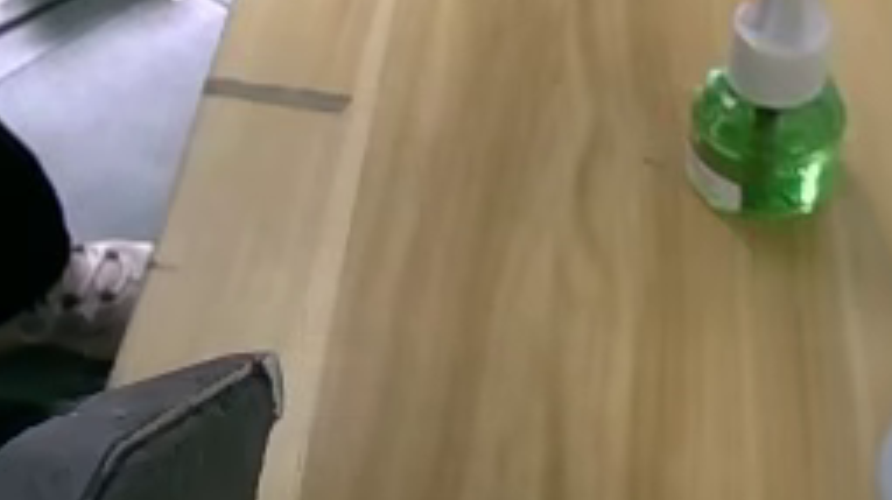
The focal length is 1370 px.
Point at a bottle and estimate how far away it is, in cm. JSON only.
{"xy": [764, 110], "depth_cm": 36.7}
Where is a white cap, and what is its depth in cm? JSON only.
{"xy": [781, 36], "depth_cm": 35.5}
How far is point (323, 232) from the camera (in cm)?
37.7
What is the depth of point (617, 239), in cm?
38.1
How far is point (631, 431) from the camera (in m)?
0.341
